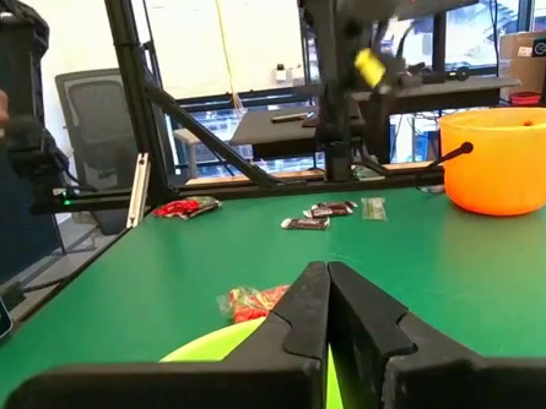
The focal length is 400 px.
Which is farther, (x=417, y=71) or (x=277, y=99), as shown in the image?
(x=277, y=99)

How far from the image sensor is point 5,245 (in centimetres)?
235.7

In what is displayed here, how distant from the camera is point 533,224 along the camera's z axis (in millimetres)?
522

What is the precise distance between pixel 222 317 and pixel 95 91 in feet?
9.957

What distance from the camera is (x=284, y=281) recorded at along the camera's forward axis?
463mm

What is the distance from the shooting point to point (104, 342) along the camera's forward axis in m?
0.395

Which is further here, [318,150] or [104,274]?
[318,150]

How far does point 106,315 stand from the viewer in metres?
0.441

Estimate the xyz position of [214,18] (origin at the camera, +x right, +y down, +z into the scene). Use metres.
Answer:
(-0.449, -1.430, 3.108)

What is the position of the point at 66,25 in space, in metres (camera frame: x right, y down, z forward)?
(-1.501, -1.312, 2.994)

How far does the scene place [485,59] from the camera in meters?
2.971

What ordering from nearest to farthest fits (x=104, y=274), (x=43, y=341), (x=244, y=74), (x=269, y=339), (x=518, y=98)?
(x=269, y=339) < (x=43, y=341) < (x=104, y=274) < (x=518, y=98) < (x=244, y=74)

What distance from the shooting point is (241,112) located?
316.1 cm

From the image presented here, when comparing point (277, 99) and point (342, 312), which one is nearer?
point (342, 312)

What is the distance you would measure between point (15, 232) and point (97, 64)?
4.558 ft

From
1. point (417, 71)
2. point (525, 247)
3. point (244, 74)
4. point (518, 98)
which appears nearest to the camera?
point (525, 247)

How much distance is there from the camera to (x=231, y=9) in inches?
121.41

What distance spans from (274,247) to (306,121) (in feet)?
2.125

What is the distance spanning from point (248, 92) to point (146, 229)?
2.735 meters

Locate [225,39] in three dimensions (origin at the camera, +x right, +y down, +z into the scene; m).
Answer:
(-0.369, -1.287, 3.148)

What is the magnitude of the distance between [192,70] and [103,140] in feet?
2.870

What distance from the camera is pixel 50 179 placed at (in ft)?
2.706

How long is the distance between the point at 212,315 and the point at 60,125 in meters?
3.203
